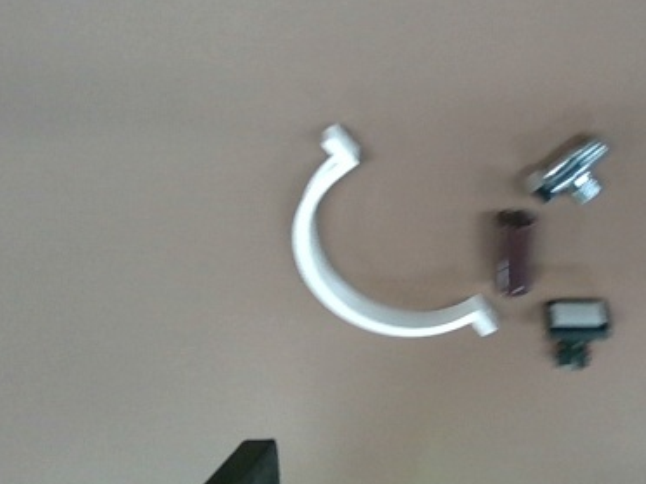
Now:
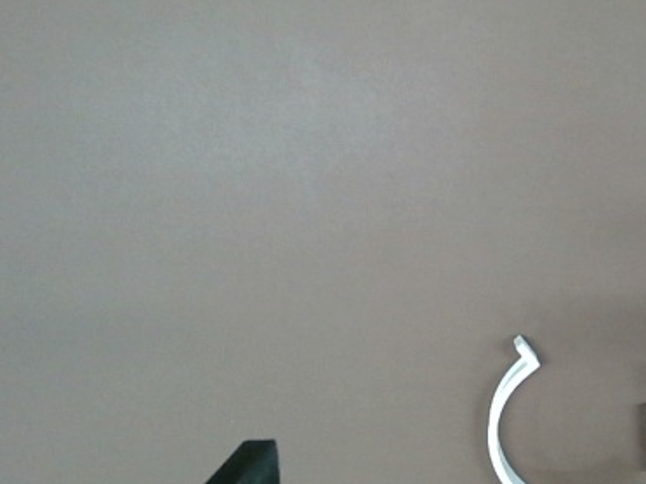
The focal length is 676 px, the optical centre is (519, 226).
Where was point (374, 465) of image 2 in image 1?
[166, 261]
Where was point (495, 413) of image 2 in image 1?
[306, 213]
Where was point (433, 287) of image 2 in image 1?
[217, 53]
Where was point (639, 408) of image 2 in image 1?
[482, 216]
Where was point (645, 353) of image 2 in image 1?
[491, 154]
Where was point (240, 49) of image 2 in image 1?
out of view
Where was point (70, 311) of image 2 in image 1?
out of view
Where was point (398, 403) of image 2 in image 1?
[187, 194]
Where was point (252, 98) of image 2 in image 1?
out of view
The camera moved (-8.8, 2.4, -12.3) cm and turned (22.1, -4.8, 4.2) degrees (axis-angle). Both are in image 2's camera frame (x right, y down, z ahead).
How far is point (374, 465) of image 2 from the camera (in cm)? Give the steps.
In image 1: (166, 261)
Lens distortion: small
Corrected for the turn = (166, 261) rotated by (-22.1, 4.8, -4.2) degrees = (216, 561)
Disparity in x = 216 − 374 = -158 px
Pixels from centre = 216 − 519 = -303 px
Depth = (focal length × move right − pixels from centre × move ahead) ÷ disparity = (676 × (-8.8) − (-303) × (-12.3)) ÷ (-158) = (-5948.8 − 3726.9) ÷ (-158) = -9675.7 ÷ (-158) = 61.2 cm
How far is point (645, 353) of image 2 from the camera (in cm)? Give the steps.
In image 1: (491, 154)
Lens distortion: small
Corrected for the turn = (491, 154) rotated by (-22.1, 4.8, -4.2) degrees = (553, 420)
Disparity in x = 553 − 645 = -92 px
Pixels from centre = 553 − 519 = 34 px
Depth = (focal length × move right − pixels from centre × move ahead) ÷ disparity = (676 × (-8.8) − 34 × (-12.3)) ÷ (-92) = (-5948.8 − (-418.2)) ÷ (-92) = -5530.6 ÷ (-92) = 60.1 cm
